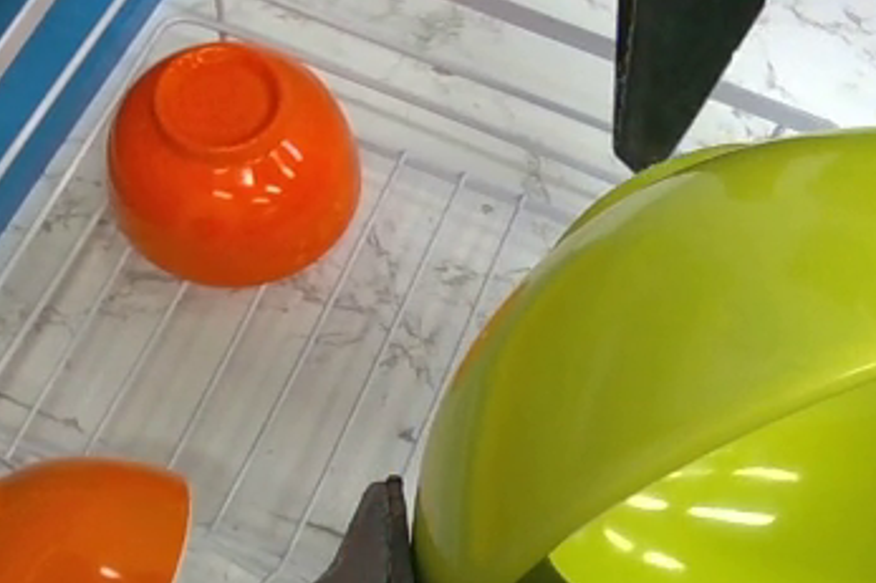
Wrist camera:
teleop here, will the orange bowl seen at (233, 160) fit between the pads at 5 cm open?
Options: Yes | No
No
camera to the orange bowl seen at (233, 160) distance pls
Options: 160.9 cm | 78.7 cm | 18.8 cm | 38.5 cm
38.5 cm
